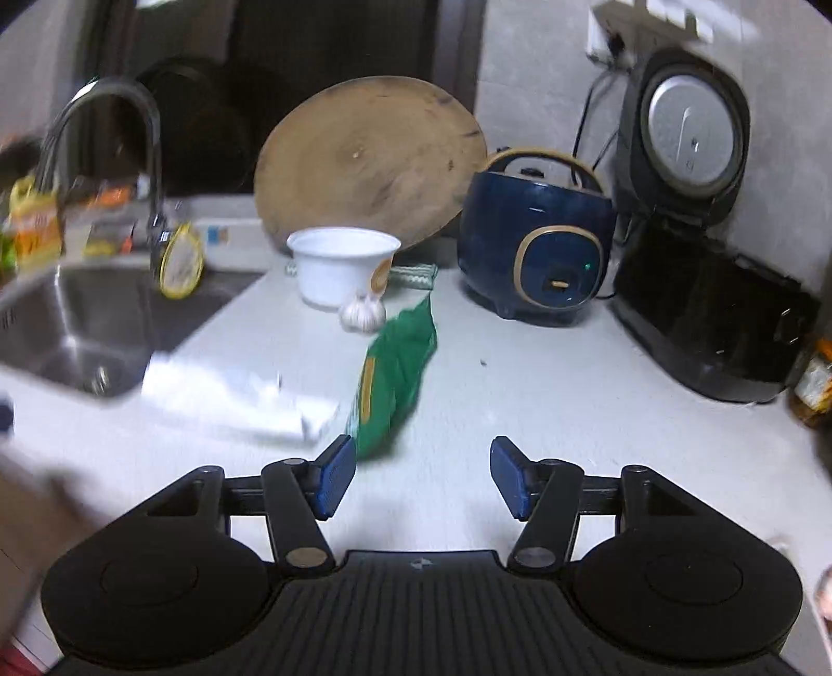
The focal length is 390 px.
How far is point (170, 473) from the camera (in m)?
0.222
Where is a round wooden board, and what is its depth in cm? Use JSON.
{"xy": [385, 153], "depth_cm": 56.1}
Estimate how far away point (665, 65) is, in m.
0.397
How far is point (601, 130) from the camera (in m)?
0.550
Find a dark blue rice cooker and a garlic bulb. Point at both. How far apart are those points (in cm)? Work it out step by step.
Dark blue rice cooker: at (535, 240), depth ~ 42.0 cm
Garlic bulb: at (365, 315), depth ~ 42.0 cm
Gap across the image ~ 21.1 cm
Depth gap = 42.0 - 42.0 = 0.0 cm
Straight-line distance = sqrt(gap across the image**2 + depth gap**2) = sqrt(21.1**2 + 0.0**2) = 21.1 cm
